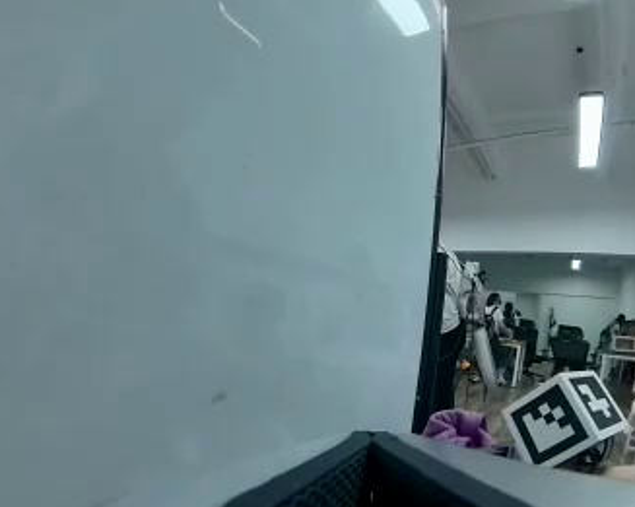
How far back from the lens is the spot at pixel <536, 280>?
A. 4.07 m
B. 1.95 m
A.
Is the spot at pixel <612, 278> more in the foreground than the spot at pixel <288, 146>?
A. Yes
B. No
B.
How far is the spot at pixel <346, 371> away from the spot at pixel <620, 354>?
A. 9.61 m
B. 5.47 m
B.
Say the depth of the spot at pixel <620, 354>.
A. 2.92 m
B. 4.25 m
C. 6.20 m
A.
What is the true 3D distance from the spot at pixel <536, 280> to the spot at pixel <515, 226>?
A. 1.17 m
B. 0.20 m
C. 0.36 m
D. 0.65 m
A.
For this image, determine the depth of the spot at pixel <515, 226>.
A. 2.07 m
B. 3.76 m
B.
